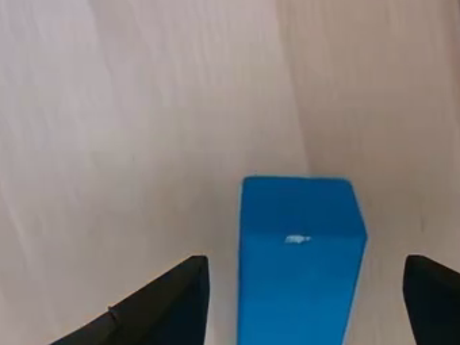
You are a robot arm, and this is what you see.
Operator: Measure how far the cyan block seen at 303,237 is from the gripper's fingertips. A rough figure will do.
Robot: roughly 10 mm
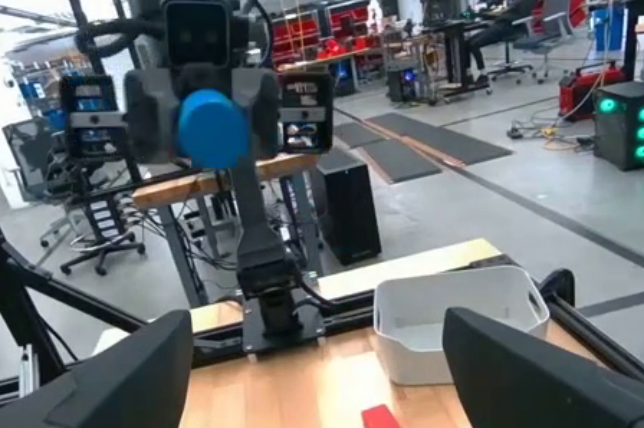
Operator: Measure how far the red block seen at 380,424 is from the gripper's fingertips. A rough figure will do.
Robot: roughly 443 mm
